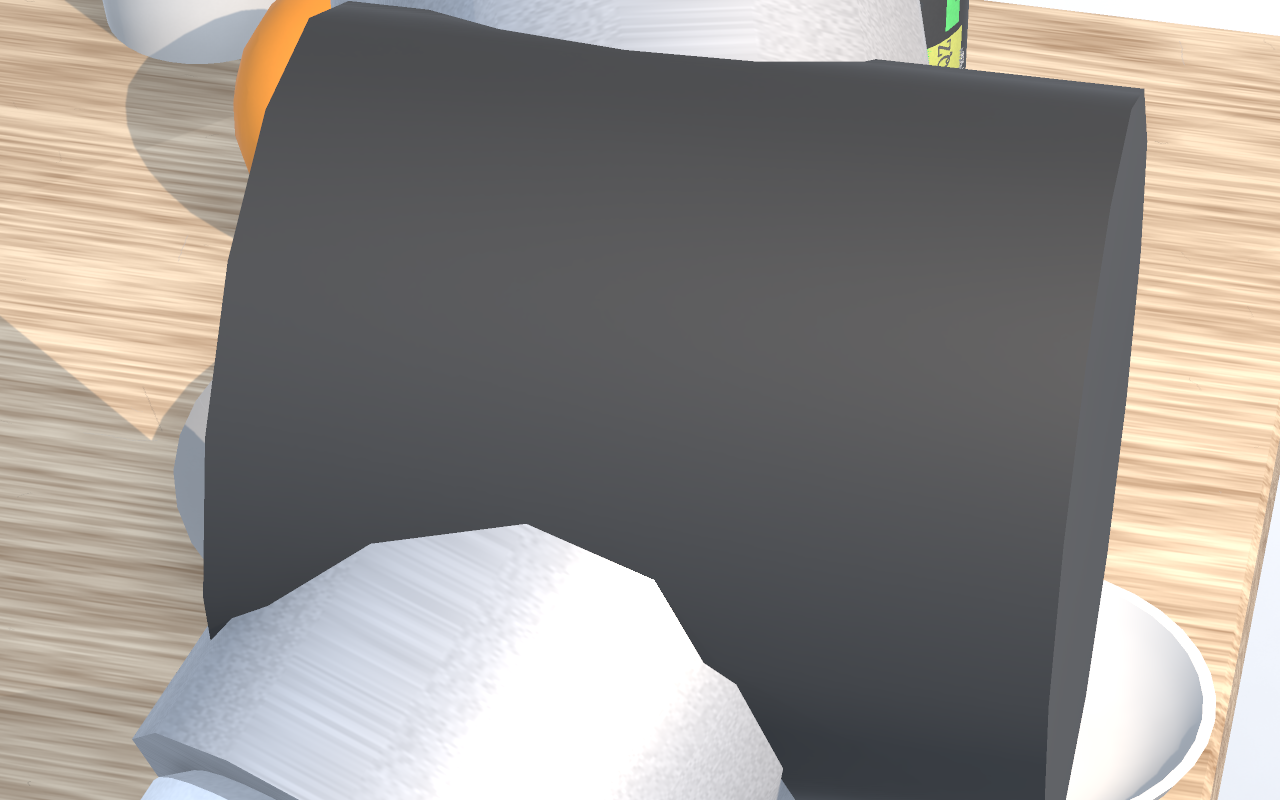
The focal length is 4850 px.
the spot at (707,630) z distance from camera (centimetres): 54.9
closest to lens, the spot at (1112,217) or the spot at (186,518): spot at (1112,217)
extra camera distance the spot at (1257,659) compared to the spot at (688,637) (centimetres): 125.3
